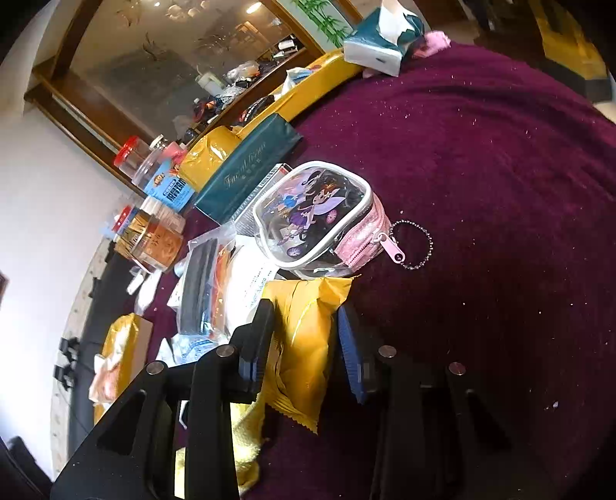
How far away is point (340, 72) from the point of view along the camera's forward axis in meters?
0.28

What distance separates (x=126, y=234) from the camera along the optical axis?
0.956 feet

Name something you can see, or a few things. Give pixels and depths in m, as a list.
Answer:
- yellow packet [308,346]: 0.093 m

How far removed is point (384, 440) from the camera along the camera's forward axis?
4.1cm

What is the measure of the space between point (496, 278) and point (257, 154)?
0.22 m

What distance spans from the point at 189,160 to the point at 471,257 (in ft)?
0.97

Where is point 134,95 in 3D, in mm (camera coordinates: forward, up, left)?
(942, 970, 1060)

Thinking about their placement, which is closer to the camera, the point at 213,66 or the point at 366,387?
the point at 366,387

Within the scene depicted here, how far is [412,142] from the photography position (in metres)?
0.13

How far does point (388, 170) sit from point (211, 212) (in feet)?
0.55

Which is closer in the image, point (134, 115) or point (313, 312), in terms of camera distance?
point (313, 312)

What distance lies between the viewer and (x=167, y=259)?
33.5 cm

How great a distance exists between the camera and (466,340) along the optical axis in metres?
0.06

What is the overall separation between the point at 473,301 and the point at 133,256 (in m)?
0.42

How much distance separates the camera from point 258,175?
0.22 metres

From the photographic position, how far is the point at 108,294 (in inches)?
38.81

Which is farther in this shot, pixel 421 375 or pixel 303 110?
pixel 303 110

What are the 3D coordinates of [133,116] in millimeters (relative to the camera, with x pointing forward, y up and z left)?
(1067, 892, 1132)
